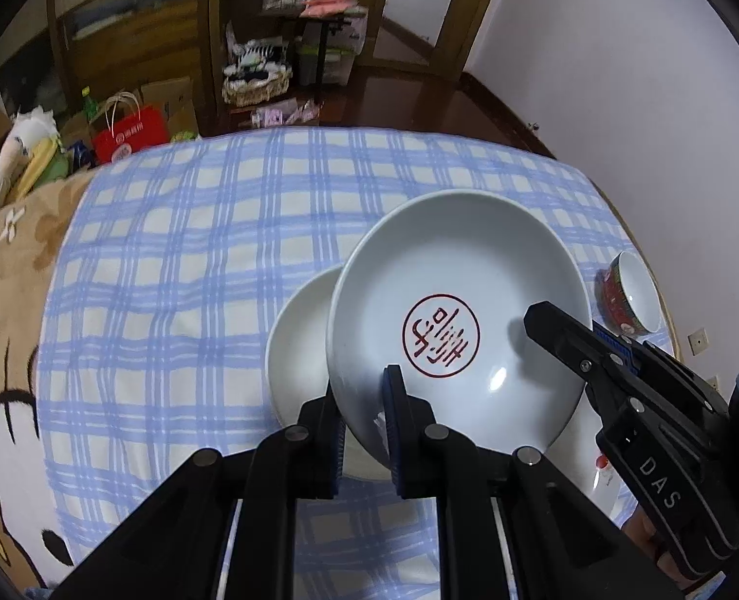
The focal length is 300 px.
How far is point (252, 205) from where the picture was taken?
27.1 cm

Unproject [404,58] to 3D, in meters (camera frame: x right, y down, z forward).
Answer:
(0.236, -1.599, 1.502)

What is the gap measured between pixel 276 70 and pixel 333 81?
0.438 m

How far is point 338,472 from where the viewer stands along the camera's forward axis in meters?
0.072

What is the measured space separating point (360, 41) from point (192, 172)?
130.2 cm

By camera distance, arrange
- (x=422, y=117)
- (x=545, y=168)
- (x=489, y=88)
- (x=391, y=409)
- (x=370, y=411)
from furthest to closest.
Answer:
1. (x=489, y=88)
2. (x=422, y=117)
3. (x=545, y=168)
4. (x=370, y=411)
5. (x=391, y=409)

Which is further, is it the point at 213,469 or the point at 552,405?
the point at 552,405

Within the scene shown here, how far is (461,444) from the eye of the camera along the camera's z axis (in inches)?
2.83

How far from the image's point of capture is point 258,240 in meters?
0.256

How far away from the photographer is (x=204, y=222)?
0.848 feet

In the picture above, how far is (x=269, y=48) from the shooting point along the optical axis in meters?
0.845

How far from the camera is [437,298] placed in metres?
0.139

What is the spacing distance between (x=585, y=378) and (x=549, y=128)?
5.465 feet

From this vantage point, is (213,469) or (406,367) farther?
(406,367)

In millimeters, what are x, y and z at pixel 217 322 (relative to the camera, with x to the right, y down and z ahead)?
(-121, 18, 219)

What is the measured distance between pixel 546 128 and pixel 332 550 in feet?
5.867

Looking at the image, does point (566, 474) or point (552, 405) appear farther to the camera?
point (566, 474)

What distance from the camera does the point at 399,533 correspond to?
16.9 centimetres

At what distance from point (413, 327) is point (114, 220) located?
0.333 metres

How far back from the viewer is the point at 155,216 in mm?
248

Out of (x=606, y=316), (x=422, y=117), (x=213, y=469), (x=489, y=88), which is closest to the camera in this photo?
(x=213, y=469)

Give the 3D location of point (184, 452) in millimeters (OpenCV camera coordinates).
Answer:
(-131, 109, 164)

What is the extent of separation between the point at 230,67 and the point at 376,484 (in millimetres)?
1340
